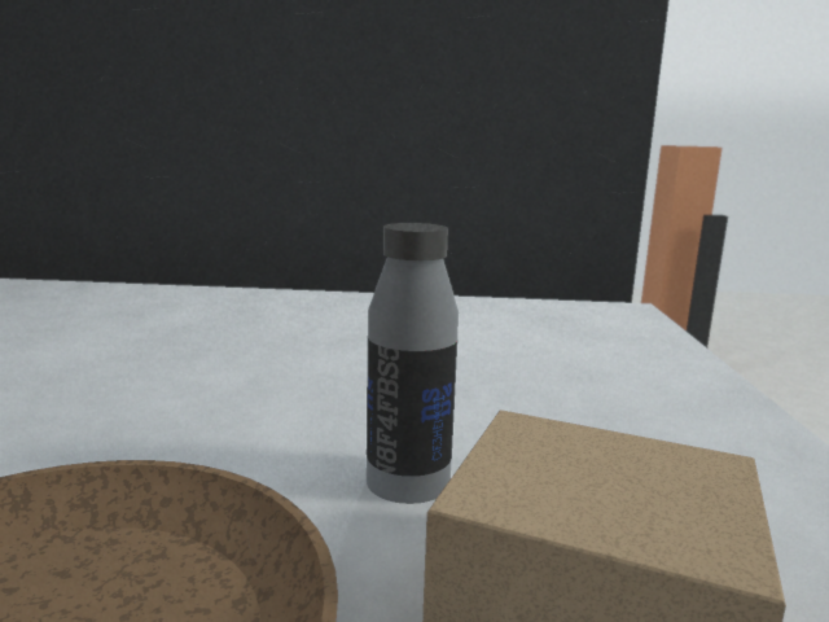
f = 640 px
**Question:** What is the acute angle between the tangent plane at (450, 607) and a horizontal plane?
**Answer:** 90°

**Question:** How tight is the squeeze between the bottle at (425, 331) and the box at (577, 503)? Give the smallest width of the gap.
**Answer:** 0.029 m

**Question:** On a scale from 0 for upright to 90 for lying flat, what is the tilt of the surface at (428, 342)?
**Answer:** 0°

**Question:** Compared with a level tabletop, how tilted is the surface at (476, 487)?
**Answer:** 0°

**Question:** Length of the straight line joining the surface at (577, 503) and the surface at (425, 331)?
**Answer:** 0.105 m

